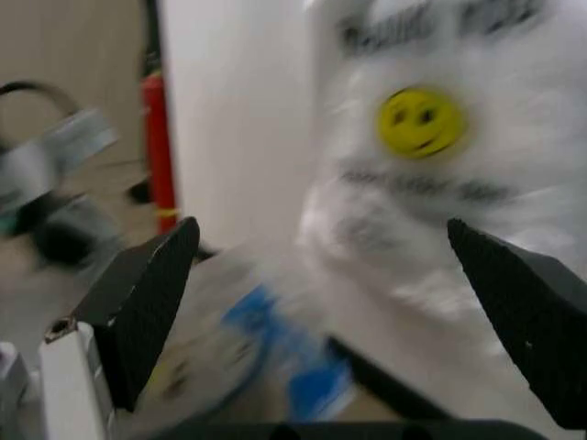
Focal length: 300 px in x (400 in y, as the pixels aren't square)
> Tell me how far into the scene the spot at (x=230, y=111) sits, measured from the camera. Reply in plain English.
Around 0.684 m.
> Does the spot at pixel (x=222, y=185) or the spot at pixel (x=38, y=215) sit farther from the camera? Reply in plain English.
The spot at pixel (x=222, y=185) is the farther one.
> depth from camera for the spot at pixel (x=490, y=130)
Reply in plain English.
The spot at pixel (x=490, y=130) sits about 0.287 m away.
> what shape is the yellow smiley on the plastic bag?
it's round, like a slightly squashed circle.
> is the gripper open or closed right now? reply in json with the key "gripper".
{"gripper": "open"}
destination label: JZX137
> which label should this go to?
it should go to JZX137.
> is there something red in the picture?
yes, there is
